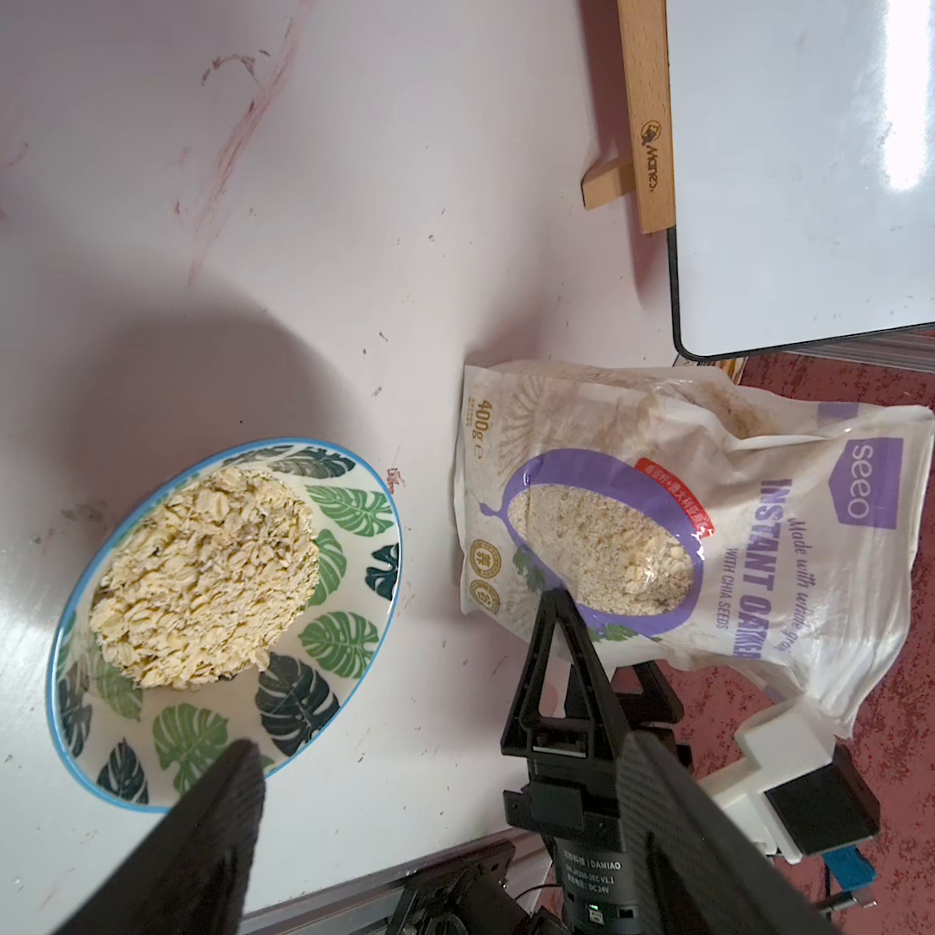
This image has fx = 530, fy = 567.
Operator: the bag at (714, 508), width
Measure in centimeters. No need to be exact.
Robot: Close to 14 centimeters.
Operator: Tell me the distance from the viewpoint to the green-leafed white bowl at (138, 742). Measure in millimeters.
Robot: Roughly 168 millimeters from the viewpoint.
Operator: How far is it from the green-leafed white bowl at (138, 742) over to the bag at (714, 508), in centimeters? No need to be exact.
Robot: 24 centimeters or so.
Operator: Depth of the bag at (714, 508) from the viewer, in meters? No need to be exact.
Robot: Depth: 0.23 meters.
